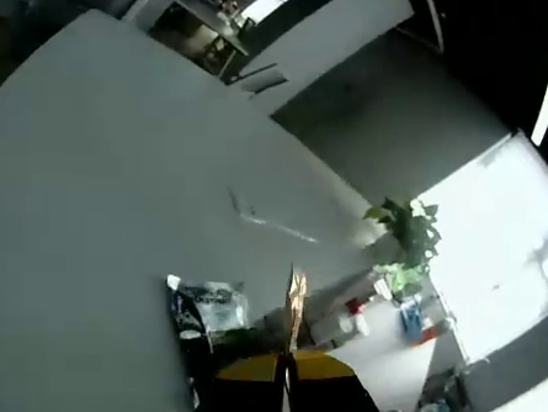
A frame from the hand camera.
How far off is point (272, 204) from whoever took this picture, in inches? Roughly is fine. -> around 23 inches
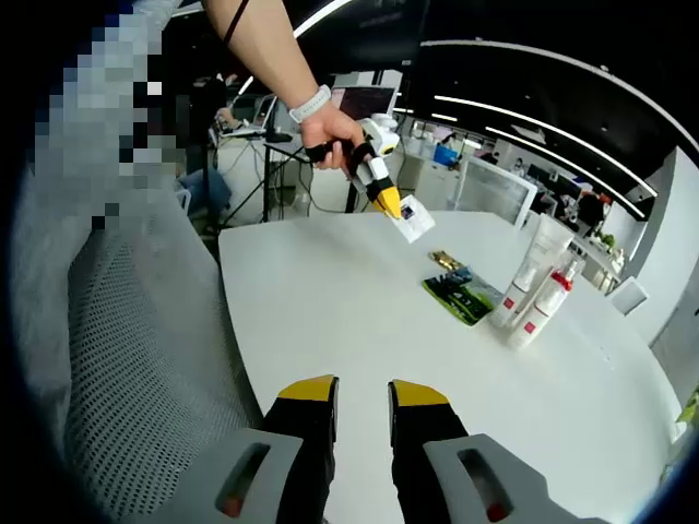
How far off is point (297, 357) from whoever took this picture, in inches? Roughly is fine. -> around 9 inches
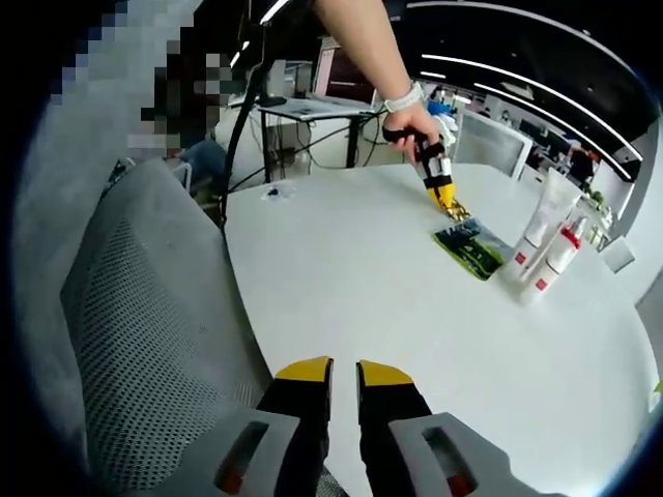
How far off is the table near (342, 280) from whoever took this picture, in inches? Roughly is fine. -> around 10 inches
